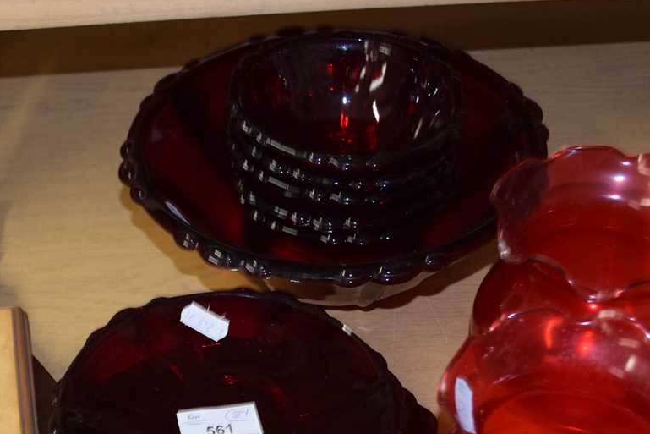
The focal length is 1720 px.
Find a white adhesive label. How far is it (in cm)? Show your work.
Pixel: (218, 424)
Endpoints: (180, 427), (259, 420)
Size in the image = sqrt((259 - 180)^2 + (427 - 420)^2) = 79 px
True size ≈ 4.1 cm
Distance = focal length * true size / size in the image = 1720 * 4.1 / 79 = 89.3 cm
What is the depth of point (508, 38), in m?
1.19
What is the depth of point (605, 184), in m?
0.90
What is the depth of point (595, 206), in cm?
90.7
